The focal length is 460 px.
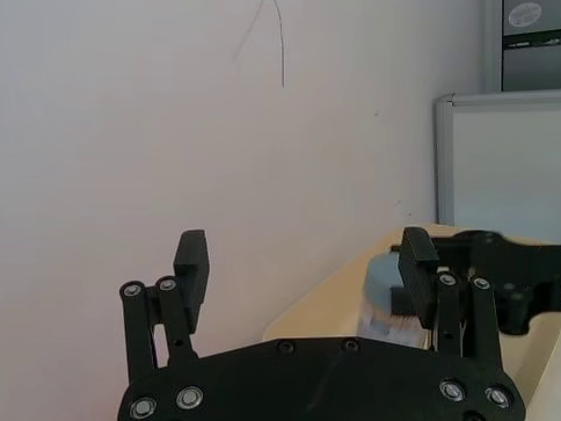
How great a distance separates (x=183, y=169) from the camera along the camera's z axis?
461 millimetres

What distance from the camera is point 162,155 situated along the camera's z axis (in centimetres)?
43.9

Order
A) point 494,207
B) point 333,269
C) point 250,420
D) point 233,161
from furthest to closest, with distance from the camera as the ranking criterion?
point 494,207 → point 333,269 → point 233,161 → point 250,420

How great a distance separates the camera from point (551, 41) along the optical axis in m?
1.005

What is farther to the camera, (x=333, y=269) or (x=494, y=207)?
(x=494, y=207)

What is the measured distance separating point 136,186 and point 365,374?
0.343 m

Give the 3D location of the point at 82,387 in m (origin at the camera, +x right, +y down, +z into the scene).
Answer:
(-0.170, 0.153, 0.401)

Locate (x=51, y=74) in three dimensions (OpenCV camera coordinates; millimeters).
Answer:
(-173, -103, 348)

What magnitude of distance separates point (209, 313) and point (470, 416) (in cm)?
42.7

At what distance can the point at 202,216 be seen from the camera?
1.604 feet

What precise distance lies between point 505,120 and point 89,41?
73.2 cm

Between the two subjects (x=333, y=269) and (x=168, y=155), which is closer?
(x=168, y=155)

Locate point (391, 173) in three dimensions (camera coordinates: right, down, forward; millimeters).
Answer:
(200, -67, 815)

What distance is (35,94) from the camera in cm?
34.2

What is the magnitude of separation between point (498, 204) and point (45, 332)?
0.805 meters

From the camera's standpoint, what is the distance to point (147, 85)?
1.354 ft

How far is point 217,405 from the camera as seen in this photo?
114mm

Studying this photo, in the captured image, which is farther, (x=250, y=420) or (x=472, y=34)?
(x=472, y=34)

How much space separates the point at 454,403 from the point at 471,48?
1.105m

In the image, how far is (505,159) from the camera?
0.845m

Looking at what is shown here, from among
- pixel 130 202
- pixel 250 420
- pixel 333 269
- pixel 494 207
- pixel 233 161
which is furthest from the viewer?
pixel 494 207

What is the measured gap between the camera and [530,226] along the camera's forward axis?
2.783 feet

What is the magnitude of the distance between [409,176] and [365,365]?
2.614ft
